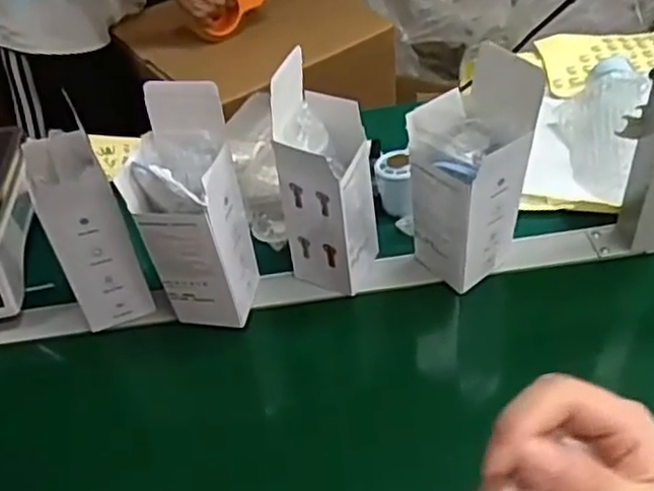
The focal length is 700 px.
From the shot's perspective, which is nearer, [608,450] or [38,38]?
[608,450]

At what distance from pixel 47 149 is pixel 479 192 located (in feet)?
1.313

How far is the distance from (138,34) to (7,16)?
0.208m

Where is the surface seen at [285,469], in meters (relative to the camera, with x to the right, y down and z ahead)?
(-0.049, 0.262, 0.822)

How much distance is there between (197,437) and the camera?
79.4cm

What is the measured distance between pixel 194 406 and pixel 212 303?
0.161 meters

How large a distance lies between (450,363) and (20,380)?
0.596 metres

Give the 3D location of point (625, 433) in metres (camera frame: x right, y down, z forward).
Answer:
(0.104, 0.066, 0.246)

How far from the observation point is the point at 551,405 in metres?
0.237

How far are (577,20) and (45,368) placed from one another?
1.344m

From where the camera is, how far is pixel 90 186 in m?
0.635

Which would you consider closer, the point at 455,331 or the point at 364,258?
the point at 364,258

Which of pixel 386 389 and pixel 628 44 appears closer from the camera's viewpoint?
pixel 386 389

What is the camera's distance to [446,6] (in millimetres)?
1692

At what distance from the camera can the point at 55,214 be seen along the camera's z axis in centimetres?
63.4

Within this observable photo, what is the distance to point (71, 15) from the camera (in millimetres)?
1128

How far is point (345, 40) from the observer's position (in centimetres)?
120.5

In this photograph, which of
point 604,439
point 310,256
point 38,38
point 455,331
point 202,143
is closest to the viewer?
point 604,439

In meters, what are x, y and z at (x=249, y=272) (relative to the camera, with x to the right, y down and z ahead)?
(-0.080, 0.028, 0.729)

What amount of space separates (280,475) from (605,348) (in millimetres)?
418

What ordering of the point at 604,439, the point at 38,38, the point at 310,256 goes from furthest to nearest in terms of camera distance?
the point at 38,38, the point at 310,256, the point at 604,439

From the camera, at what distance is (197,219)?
2.023ft

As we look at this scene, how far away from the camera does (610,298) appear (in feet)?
2.631
